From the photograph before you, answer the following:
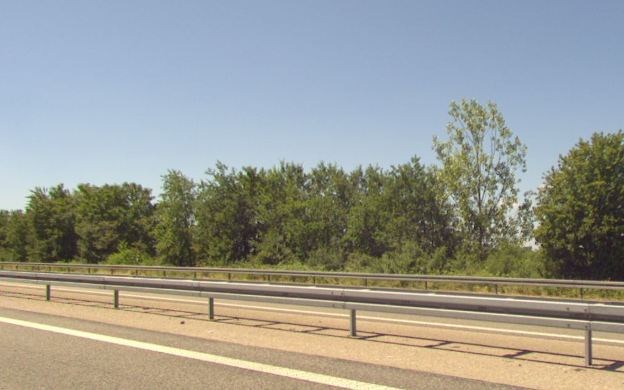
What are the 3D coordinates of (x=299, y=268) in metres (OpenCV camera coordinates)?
(-0.78, 4.68, 42.49)

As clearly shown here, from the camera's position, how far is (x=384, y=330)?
454 inches

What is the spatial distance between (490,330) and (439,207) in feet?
82.3

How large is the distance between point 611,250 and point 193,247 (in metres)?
36.6

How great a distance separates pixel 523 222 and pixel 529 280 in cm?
697

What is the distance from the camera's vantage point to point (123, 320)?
45.4 ft

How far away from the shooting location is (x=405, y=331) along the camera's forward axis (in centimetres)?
1137

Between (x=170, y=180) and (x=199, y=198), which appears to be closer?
(x=199, y=198)

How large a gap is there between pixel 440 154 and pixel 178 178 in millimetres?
28047

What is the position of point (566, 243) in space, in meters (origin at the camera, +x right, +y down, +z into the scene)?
(11.63, 2.14, 28.80)

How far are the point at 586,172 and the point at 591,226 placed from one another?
2.84 metres

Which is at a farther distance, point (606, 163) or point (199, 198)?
point (199, 198)

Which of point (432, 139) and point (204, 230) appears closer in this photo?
point (432, 139)

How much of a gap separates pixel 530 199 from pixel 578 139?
691 cm

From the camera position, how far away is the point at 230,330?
11881 millimetres

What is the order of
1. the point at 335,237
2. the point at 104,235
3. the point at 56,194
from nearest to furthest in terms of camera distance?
the point at 335,237 < the point at 104,235 < the point at 56,194

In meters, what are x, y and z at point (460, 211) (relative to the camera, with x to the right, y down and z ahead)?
(9.25, 0.98, 39.86)

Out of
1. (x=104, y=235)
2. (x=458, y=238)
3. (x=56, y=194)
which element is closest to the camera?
(x=458, y=238)

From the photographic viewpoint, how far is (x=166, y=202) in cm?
5889

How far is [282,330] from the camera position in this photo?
11555 mm

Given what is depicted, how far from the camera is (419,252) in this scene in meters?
36.2

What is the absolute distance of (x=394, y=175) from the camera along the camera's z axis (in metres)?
38.2

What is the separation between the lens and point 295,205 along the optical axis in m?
46.8
